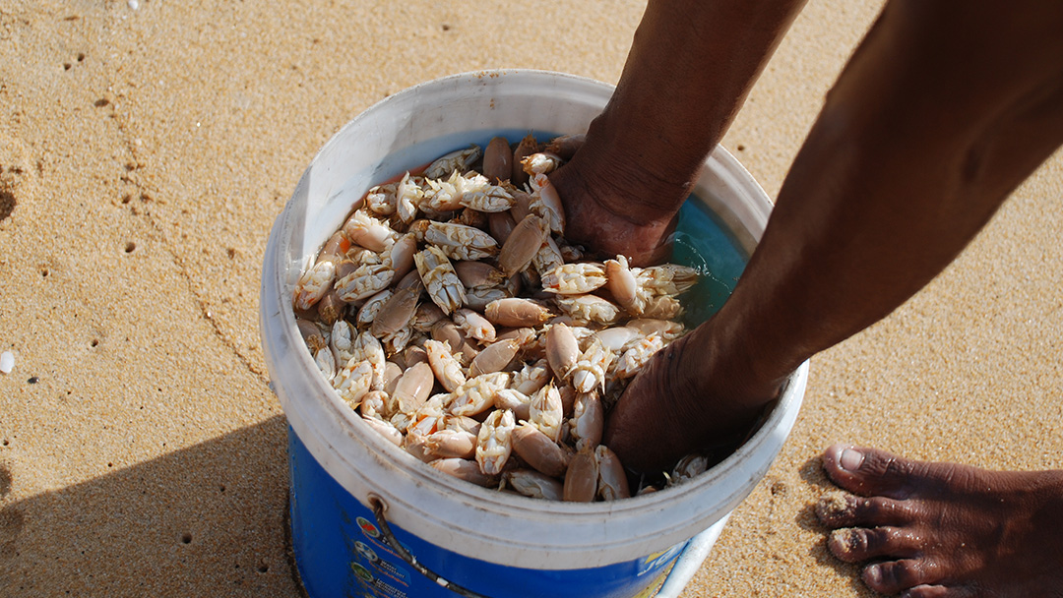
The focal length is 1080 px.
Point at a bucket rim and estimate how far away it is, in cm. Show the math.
Location: (384, 455)
Edge pixels: (261, 320), (787, 426)
Size in the image = √((787 − 261)² + (426 − 320)²) = 537 px
Physical size ≈ 27.2 cm
Depth = focal length × physical size / size in the image = 1080 × 27.2 / 537 = 54.7 cm
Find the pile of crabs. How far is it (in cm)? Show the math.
Location: (488, 323)
Edge pixels: (347, 217), (689, 476)
Size in the image = √((689 − 347)² + (476 − 217)²) = 429 px
Physical size ≈ 27.6 cm
Depth = focal length × physical size / size in the image = 1080 × 27.6 / 429 = 69.5 cm
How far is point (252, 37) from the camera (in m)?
1.023
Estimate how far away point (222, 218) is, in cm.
90.0
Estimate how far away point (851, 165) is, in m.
0.459
